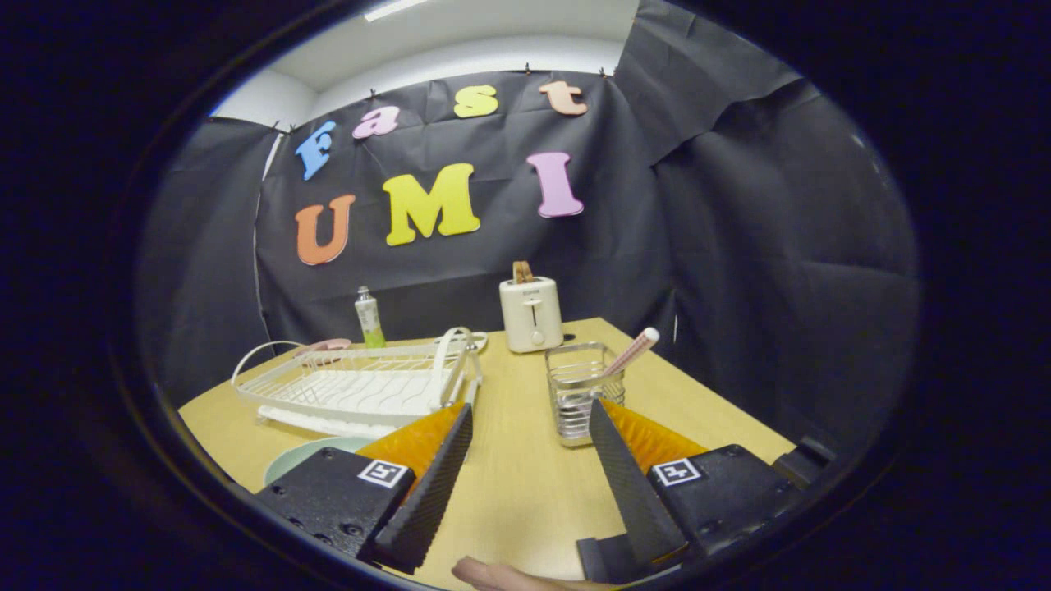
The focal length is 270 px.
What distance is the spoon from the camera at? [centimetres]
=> Estimated at 18.9 cm.
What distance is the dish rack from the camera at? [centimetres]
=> Estimated at 38.1 cm.
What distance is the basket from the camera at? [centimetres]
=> Estimated at 22.0 cm.
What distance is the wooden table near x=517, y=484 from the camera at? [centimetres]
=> Estimated at 17.7 cm.
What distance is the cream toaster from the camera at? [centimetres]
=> Estimated at 54.0 cm.
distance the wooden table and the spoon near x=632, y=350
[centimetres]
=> Roughly 16.8 cm in a straight line.
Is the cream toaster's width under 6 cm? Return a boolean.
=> False
